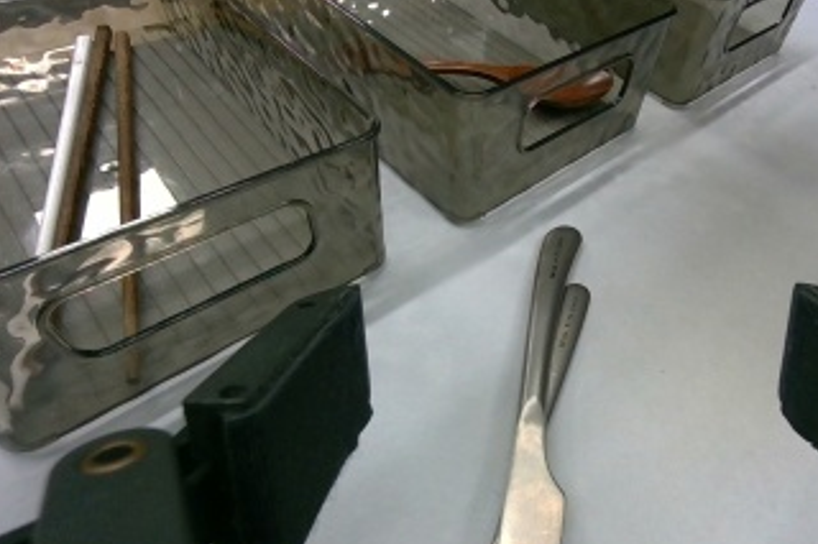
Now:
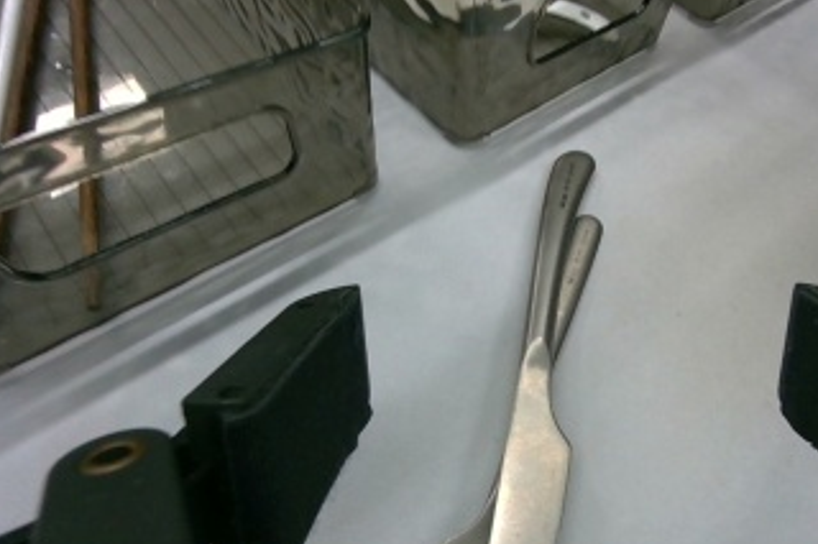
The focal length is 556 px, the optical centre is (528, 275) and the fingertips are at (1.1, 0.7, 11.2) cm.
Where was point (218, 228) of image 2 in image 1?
[244, 307]
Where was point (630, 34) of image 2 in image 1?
[609, 121]
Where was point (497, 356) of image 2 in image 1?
[496, 414]
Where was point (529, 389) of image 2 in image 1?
[525, 444]
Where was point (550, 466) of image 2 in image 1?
[547, 514]
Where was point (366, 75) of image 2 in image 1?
[376, 169]
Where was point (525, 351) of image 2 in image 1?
[521, 409]
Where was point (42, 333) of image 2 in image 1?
[86, 405]
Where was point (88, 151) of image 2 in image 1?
[135, 248]
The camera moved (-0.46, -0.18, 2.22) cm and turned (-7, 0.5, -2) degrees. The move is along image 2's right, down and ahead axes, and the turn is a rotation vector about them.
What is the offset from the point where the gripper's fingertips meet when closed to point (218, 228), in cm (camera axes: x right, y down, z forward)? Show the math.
In image 1: (244, 307)
Lens distortion: small
Without the rotation = (244, 307) rotated by (7, -0.5, 2) degrees = (238, 229)
Parallax in x = 238 - 218 = 20 px
Pixels from centre = 238 - 528 = -290 px
Depth = (focal length * move right - pixels from centre * move ahead) / parallax = (556 * (-0.46) - (-290) * 2.22) / 20 = (-255.76 - (-643.8)) / 20 = 388.04 / 20 = 19.4 cm
Right of the camera = (x - centre x) * depth / focal length = (218 - 528) * 19.4 / 556 = -10.8 cm
Down from the camera = (y - centre y) * depth / focal length = (228 - 275) * 19.4 / 556 = -1.6 cm
From the fingertips = (right, down, depth) - fingertips = (-10.8, -1.6, 19.4) - (1.1, 0.7, 11.2) = (-11.9, -2.3, 8.2) cm
Would closing now pinch that exact spot? no
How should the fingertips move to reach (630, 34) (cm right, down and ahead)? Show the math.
In image 1: (609, 121)
Lens distortion: small
Without the rotation = (609, 121) rotated by (7, -0.5, 2) degrees = (614, 48)
Parallax in x = 614 - 630 = -16 px
Pixels from centre = 614 - 528 = 86 px
Depth = (focal length * move right - pixels from centre * move ahead) / parallax = (556 * (-0.46) - 86 * 2.22) / (-16) = (-255.76 - 190.92) / (-16) = -446.68 / (-16) = 27.9 cm
Right of the camera = (x - centre x) * depth / focal length = (630 - 528) * 27.9 / 556 = 5.1 cm
Down from the camera = (y - centre y) * depth / focal length = (34 - 275) * 27.9 / 556 = -12.1 cm
From the fingertips = (right, down, depth) - fingertips = (5.1, -12.1, 27.9) - (1.1, 0.7, 11.2) = (4.0, -12.8, 16.7) cm
Would closing now pinch that exact spot? no
